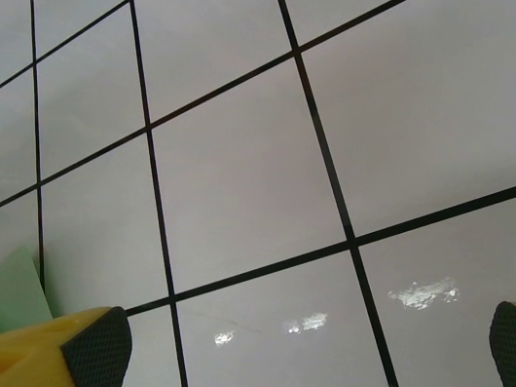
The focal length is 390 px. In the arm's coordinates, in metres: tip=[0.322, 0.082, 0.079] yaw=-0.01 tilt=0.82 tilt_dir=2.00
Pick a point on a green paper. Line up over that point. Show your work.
Green paper: at (19, 305)
Going straight down, the gripper lands at: (380, 308)
Error right in the picture ≈ -0.230 m
Error up in the picture ≈ -0.001 m
Picture right, in the arm's axes = (cos(yaw), sin(yaw)) = (cos(-0.01), sin(-0.01)) = (1.000, -0.010)
Picture up, in the arm's axes = (-sin(yaw), cos(yaw)) = (0.010, 1.000)
Move = error right * picture right + error up * picture up = -0.230 * (1.000, -0.010) + (-0.001) * (0.010, 1.000) = (-0.230, 0.001) m
Target = tip + move = (0.322, 0.082) + (-0.230, 0.001) = (0.092, 0.083) m
Distance to move = sqrt((-0.230)^2 + 0.001^2) = 0.230 m
Lined up already (within 0.02 m)? 0.230 >= 0.02, so no
